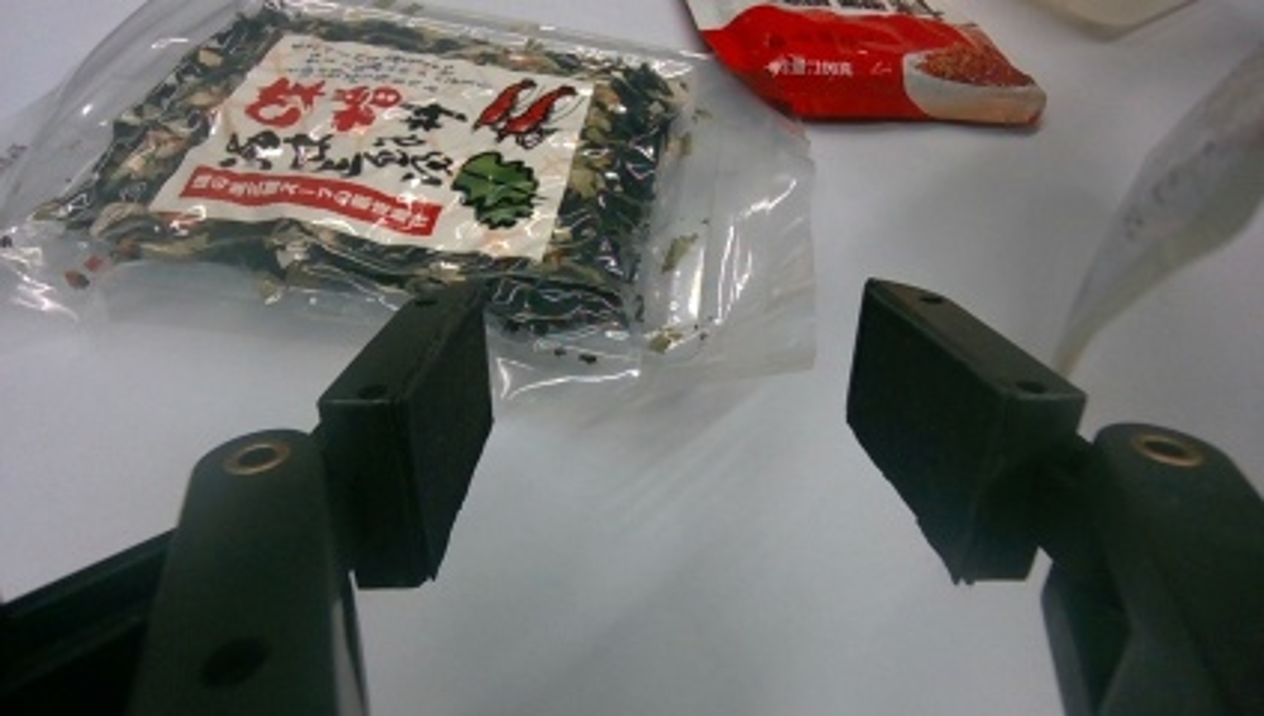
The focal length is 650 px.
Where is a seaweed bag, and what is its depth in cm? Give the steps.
Pixel: (365, 153)
Opposite edges: (44, 124), (809, 264)
Size in the image = sqrt((809 - 44)^2 + (264 - 124)^2) = 778 px
Physical size ≈ 25.4 cm
Distance = focal length * physical size / size in the image = 650 * 25.4 / 778 = 21.2 cm
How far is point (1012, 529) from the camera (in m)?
0.08
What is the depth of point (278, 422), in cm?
16.7
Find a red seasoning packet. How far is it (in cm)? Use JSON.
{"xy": [839, 58], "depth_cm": 25.8}
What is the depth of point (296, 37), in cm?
24.5
